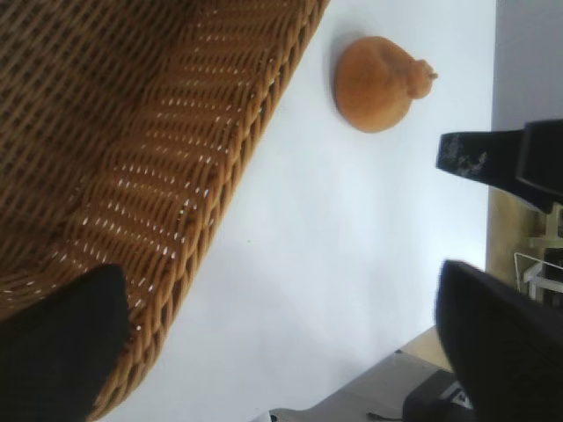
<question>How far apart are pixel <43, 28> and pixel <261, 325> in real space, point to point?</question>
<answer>around 0.253 meters</answer>
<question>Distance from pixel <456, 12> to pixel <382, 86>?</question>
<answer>around 0.231 meters</answer>
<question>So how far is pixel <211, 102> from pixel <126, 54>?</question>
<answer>around 0.060 meters</answer>
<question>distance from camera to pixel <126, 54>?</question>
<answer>around 0.250 meters</answer>
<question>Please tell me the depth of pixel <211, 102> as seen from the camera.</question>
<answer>around 0.233 meters</answer>
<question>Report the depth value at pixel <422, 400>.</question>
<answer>around 0.504 meters</answer>
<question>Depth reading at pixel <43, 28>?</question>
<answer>around 0.223 meters</answer>
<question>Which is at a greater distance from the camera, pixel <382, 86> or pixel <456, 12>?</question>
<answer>pixel <456, 12></answer>
